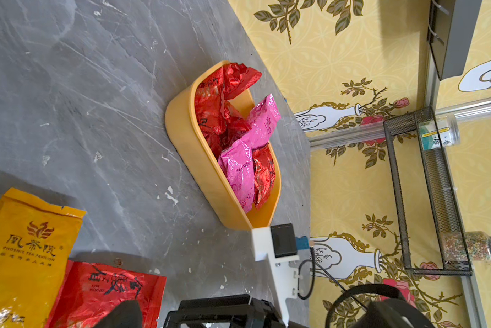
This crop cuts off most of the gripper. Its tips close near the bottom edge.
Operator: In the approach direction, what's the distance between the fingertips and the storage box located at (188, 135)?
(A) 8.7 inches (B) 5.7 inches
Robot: (A) 8.7 inches
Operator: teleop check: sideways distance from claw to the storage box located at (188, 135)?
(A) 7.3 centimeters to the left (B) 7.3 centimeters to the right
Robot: (A) 7.3 centimeters to the left
